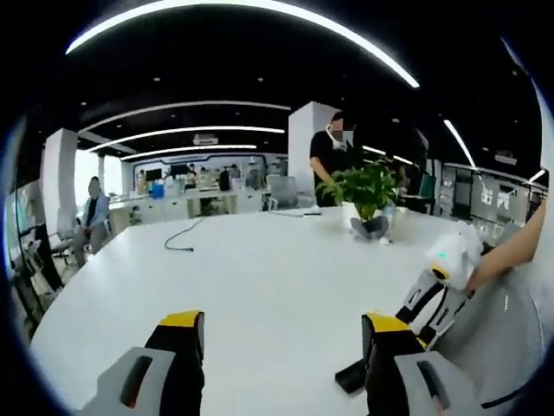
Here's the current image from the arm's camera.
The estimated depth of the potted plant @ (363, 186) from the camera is 71.5 centimeters.
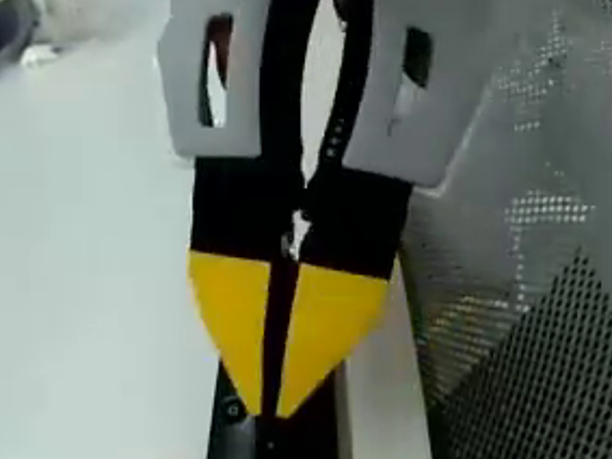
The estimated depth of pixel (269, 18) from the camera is 9.3 centimeters.
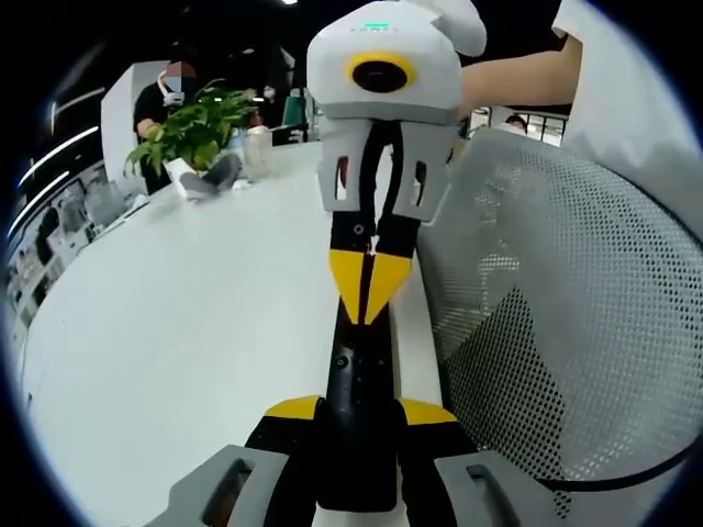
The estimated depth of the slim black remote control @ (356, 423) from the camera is 9.9 centimeters.
